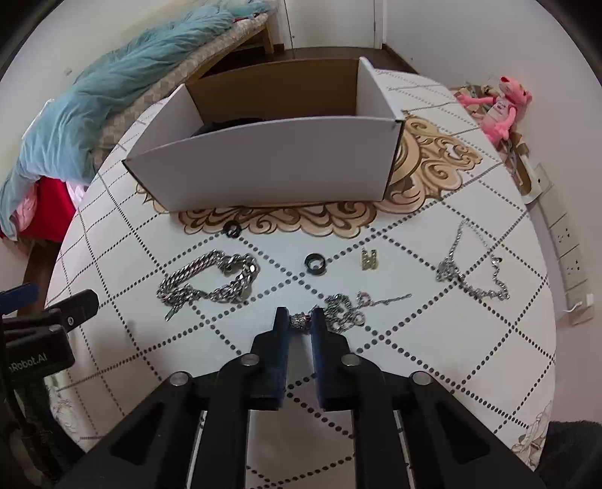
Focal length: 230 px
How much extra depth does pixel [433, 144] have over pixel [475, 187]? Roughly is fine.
1 inch
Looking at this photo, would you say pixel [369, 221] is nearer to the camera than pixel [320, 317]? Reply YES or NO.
NO
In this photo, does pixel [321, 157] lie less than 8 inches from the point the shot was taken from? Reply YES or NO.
YES
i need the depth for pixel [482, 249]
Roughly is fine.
5 inches
